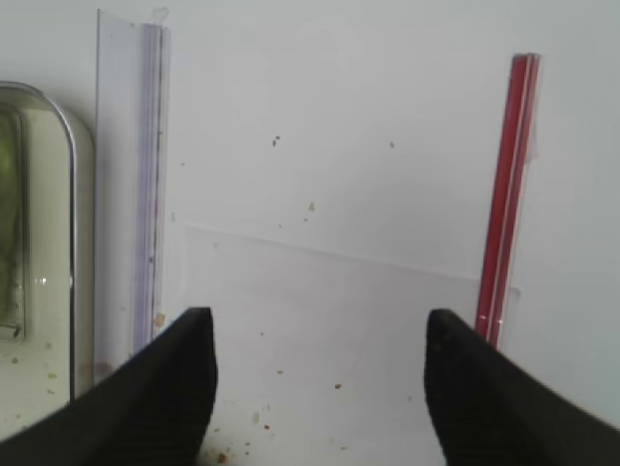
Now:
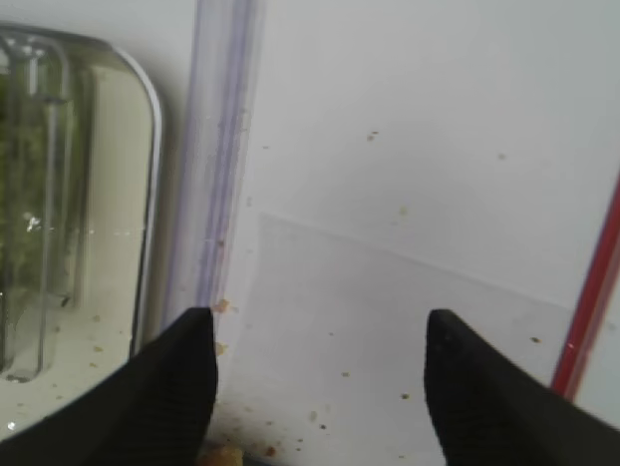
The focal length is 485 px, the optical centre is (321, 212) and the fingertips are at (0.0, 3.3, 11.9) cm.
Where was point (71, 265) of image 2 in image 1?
[19, 298]
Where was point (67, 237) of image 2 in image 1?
[11, 271]
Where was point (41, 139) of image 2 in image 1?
out of view
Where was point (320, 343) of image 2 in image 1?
[256, 345]
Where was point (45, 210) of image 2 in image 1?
out of view
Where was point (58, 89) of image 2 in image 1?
out of view
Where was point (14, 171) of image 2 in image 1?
out of view
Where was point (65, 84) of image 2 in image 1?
out of view
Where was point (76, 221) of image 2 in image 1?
[19, 254]
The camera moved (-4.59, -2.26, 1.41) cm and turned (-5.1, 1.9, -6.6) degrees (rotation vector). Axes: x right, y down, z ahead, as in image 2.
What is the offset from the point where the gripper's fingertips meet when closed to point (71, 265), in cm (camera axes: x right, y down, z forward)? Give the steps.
In image 1: (19, 298)
Lens distortion: small
With the camera's turn undone = (19, 298) rotated by (5.1, -1.9, 6.6) degrees = (-7, 219)
Parallax in x = -7 − 71 = -78 px
Pixels from centre = -7 − 321 = -328 px
Depth = (focal length × move right − pixels from centre × move ahead) / parallax = (485 × (-4.59) − (-328) × 1.41) / (-78) = (-2226.15 − (-462.48)) / (-78) = -1763.67 / (-78) = 22.6 cm
Right of the camera = (x − centre x) × depth / focal length = (71 − 321) × 22.6 / 485 = -11.6 cm
Down from the camera = (y − centre y) × depth / focal length = (265 − 212) × 22.6 / 485 = 2.5 cm
From the fingertips = (right, down, depth) − fingertips = (-11.6, 2.5, 22.6) − (0.0, 3.3, 11.9) = (-11.6, -0.8, 10.7) cm
Would the fingertips close on that exact spot? no
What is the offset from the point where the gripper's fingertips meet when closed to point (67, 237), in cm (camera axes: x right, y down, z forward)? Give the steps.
In image 1: (11, 271)
Lens distortion: small
With the camera's turn undone = (11, 271) rotated by (5.1, -1.9, 6.6) degrees = (-13, 191)
Parallax in x = -13 − 67 = -80 px
Pixels from centre = -13 − 321 = -334 px
Depth = (focal length × move right − pixels from centre × move ahead) / parallax = (485 × (-4.59) − (-334) × 1.41) / (-80) = (-2226.15 − (-470.94)) / (-80) = -1755.21 / (-80) = 21.9 cm
Right of the camera = (x − centre x) × depth / focal length = (67 − 321) × 21.9 / 485 = -11.5 cm
Down from the camera = (y − centre y) × depth / focal length = (237 − 212) × 21.9 / 485 = 1.1 cm
From the fingertips = (right, down, depth) − fingertips = (-11.5, 1.1, 21.9) − (0.0, 3.3, 11.9) = (-11.5, -2.2, 10.0) cm
Would the fingertips close on that exact spot? no
